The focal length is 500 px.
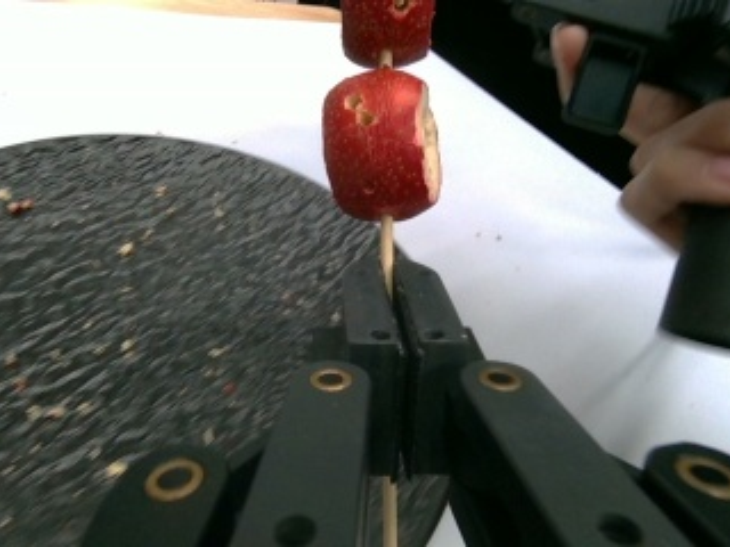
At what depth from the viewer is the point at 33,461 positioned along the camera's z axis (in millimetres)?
126

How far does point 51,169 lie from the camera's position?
0.633 ft

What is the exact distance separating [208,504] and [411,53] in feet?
0.320

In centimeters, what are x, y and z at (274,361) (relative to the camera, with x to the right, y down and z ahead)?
(-3.3, 3.2, 17.9)

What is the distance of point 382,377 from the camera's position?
79 millimetres

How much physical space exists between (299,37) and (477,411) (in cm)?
43.9

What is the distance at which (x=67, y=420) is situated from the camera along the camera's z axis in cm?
13.8

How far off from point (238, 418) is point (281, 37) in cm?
36.3

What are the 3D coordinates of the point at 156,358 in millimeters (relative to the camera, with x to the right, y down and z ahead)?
(-71, 29, 163)

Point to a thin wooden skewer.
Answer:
[384,245]

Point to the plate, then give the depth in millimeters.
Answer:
(58, 331), 156 millimeters

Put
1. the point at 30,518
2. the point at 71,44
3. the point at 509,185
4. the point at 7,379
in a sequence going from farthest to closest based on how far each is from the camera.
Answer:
the point at 509,185 > the point at 71,44 > the point at 7,379 > the point at 30,518

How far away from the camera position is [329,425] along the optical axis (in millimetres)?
62

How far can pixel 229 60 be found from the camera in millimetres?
357

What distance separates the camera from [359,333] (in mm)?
81

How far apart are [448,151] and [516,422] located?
0.332 metres

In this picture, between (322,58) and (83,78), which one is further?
(322,58)

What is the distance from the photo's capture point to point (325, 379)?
0.240 feet

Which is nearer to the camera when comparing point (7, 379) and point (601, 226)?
point (7, 379)
